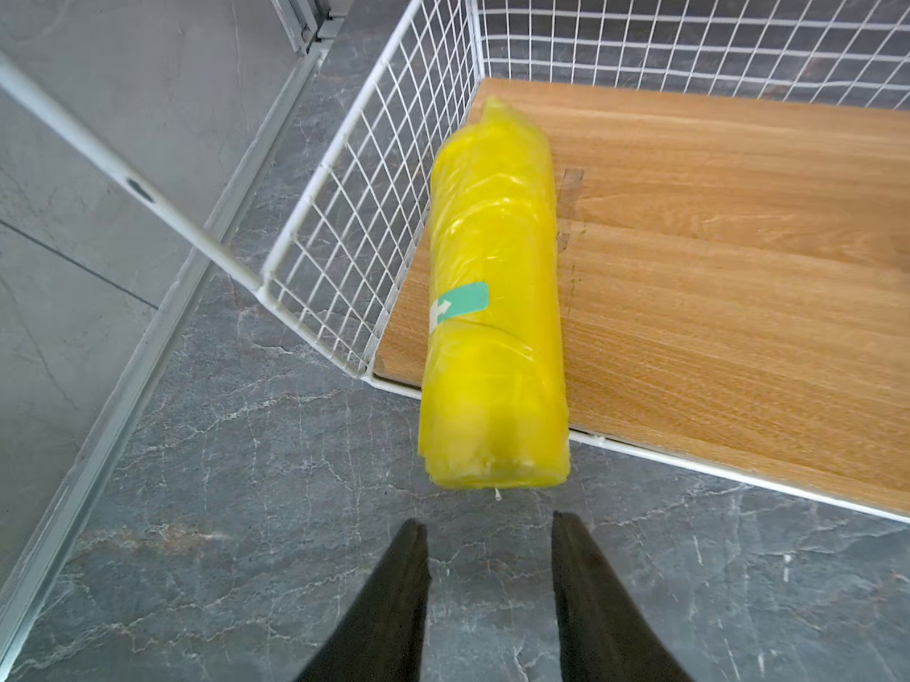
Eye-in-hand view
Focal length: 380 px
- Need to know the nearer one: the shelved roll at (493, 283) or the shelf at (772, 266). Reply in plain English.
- Pretty sure it's the shelved roll.
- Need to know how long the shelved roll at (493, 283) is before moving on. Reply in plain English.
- close to 0.134 meters
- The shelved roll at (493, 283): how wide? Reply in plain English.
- Just about 0.044 meters.
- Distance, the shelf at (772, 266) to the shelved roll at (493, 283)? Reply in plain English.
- My estimate is 0.136 meters.
